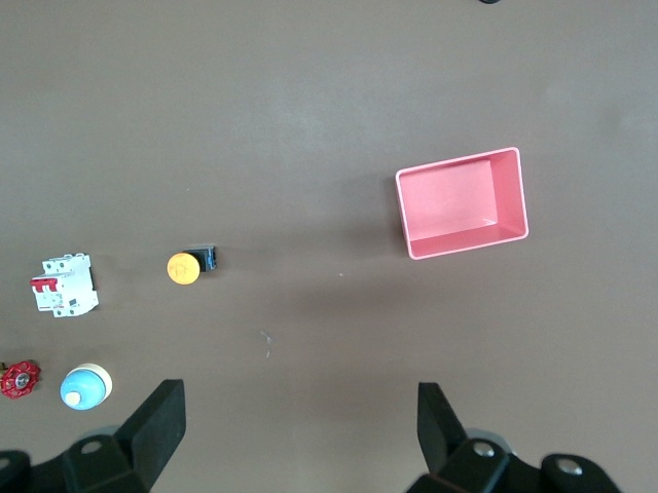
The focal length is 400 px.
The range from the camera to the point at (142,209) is 54 cm.
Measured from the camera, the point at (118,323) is 57 cm away.
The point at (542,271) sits 55 cm from the camera.
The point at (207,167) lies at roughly 53 cm from the camera.
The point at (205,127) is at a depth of 52 cm.
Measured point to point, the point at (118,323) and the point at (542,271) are 60 cm apart.
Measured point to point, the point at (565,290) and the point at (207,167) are 52 cm apart.
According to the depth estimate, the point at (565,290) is 55 cm from the camera.
